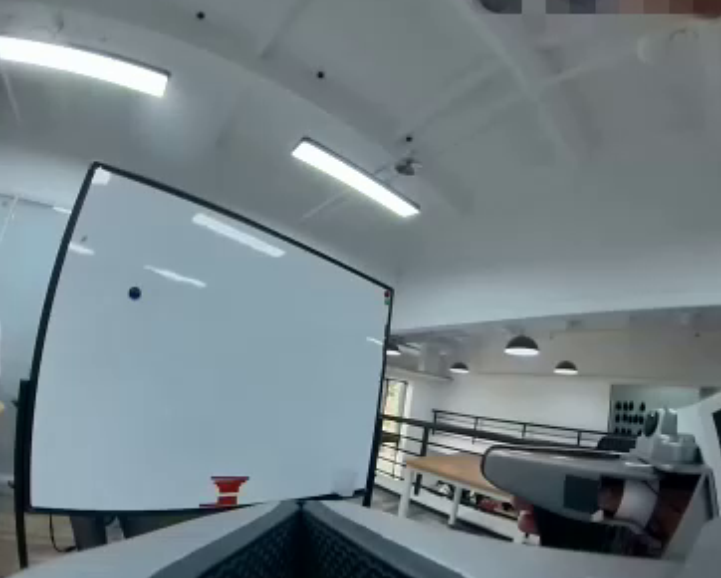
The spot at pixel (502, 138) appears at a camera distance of 273.3 cm.
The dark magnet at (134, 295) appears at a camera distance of 60.9 cm.
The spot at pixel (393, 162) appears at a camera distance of 311.8 cm.
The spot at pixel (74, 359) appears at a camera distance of 47.7 cm.
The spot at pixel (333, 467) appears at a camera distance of 94.3 cm.
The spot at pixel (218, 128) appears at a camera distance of 256.5 cm.
